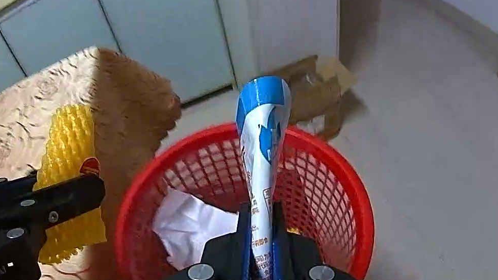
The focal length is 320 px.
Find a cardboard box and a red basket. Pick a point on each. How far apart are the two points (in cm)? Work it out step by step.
Cardboard box: pixel (319, 83), depth ~ 98.0 cm
Red basket: pixel (324, 198), depth ~ 29.5 cm
Offset in the image plane ~ 26.0 cm
Depth offset = 98.0 - 29.5 = 68.5 cm
Total distance = sqrt(offset in the image plane**2 + depth offset**2) = sqrt(26.0**2 + 68.5**2) = 73.3 cm
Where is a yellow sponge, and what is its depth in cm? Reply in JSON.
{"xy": [69, 143], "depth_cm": 13.9}
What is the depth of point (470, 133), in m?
1.048
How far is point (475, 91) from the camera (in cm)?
119.3
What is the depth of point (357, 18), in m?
1.685
